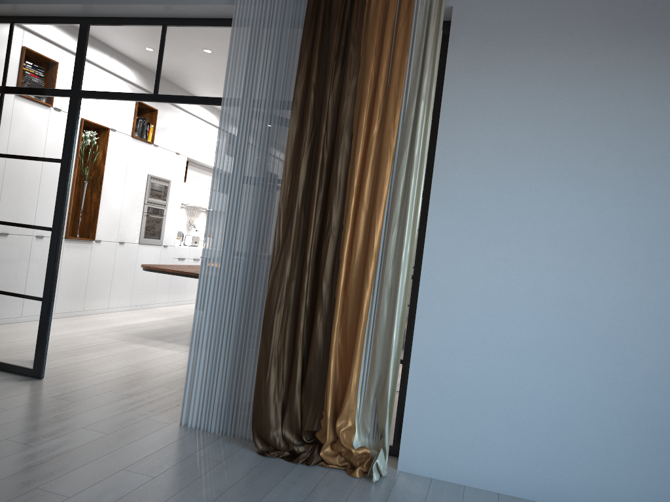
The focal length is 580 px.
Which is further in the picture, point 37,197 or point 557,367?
point 37,197

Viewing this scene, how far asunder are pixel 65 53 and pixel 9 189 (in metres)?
1.12

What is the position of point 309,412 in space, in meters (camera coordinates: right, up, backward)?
(-0.14, -1.01, -3.31)

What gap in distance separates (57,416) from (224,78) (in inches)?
95.1

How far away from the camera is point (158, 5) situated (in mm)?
3927

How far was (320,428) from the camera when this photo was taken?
328 cm

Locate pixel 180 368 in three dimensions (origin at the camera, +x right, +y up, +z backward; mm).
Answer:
(-1360, -1172, -5099)

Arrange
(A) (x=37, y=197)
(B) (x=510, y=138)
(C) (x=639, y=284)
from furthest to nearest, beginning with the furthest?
(A) (x=37, y=197)
(B) (x=510, y=138)
(C) (x=639, y=284)

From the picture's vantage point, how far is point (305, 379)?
3.35 meters

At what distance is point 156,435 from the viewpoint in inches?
134

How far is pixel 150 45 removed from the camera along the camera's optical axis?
4.17 meters

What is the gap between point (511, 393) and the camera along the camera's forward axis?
3173 mm

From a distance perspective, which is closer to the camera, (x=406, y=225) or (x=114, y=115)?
(x=406, y=225)

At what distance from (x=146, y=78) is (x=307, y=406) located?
2568mm

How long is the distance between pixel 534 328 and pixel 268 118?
1.99 metres

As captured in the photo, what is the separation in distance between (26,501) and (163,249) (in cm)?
665

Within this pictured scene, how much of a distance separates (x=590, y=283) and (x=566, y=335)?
12.1 inches

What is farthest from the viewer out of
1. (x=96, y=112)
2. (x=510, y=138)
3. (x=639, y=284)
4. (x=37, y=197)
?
(x=96, y=112)

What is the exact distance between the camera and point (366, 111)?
11.0 ft

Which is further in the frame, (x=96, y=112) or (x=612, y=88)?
(x=96, y=112)

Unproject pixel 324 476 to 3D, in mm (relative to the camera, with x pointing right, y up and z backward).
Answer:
(-57, -1283, -3085)

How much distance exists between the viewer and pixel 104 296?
7.65 m

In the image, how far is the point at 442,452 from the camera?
3251mm
